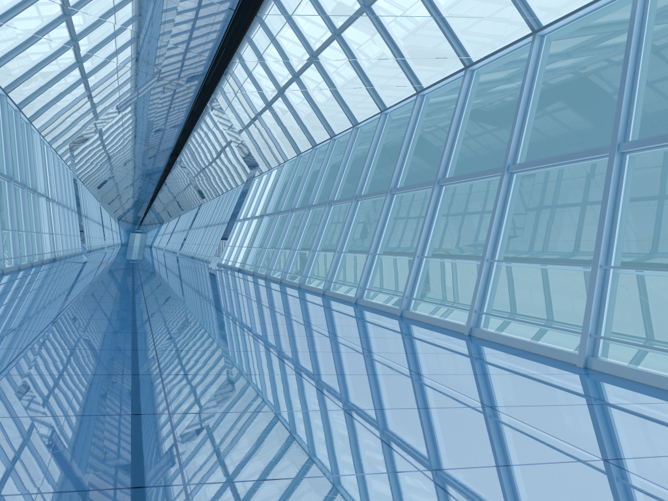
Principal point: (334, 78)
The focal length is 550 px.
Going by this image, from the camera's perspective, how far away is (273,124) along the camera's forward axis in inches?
556

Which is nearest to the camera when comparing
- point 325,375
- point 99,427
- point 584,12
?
point 99,427

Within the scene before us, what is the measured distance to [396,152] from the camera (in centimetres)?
3656

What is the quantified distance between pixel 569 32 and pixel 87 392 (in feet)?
175

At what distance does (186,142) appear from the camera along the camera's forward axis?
15301 millimetres

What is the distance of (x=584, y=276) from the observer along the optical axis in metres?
43.4

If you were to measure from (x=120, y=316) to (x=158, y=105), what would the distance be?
19.1ft

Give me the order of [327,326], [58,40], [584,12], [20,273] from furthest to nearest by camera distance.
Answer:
1. [20,273]
2. [58,40]
3. [584,12]
4. [327,326]

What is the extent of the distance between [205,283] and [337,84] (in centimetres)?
652

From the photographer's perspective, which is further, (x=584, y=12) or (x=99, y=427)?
(x=584, y=12)

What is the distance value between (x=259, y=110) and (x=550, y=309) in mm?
37631

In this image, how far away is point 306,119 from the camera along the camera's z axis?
45.9 feet

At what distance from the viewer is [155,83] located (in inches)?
409

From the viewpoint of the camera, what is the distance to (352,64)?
9437 millimetres

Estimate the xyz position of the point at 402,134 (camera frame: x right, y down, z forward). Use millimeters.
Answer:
(4733, 3828, 37984)

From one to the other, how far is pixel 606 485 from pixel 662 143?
4063 millimetres

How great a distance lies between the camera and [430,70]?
10.5 m

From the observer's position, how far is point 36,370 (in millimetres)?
3750

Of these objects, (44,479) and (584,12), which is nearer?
(44,479)

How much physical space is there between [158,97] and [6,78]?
470 cm

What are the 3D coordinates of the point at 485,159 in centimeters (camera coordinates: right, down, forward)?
(1146, 613, 4174)

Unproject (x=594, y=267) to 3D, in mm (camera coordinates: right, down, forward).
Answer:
(2673, 1943, 5666)
